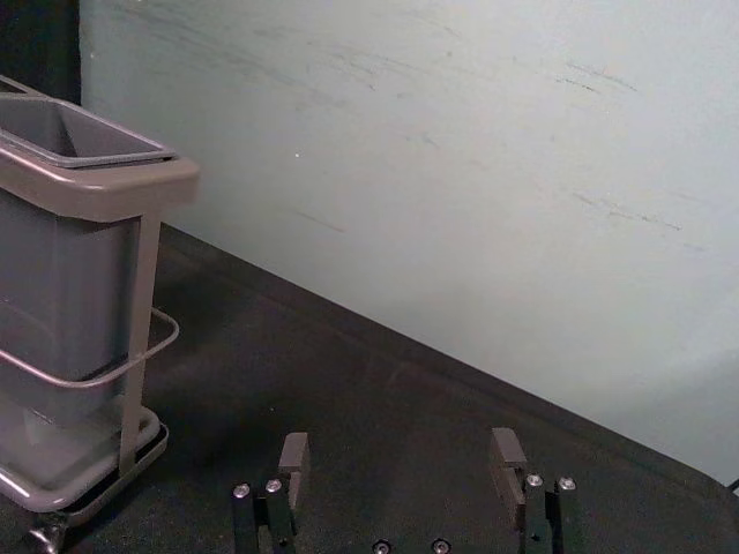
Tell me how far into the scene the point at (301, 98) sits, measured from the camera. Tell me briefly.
Depth: 689 millimeters.
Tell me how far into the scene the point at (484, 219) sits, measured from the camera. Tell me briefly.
Depth: 670 millimeters.
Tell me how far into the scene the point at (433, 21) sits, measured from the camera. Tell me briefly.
Depth: 597 millimeters.
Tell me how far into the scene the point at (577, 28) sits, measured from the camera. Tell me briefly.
Depth: 552 millimeters.
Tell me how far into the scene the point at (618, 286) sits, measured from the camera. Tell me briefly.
Depth: 648 millimeters.
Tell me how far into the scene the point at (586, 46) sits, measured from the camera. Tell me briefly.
Depth: 557 millimeters.
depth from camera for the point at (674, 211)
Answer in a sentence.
The point at (674, 211) sits about 593 millimeters away.
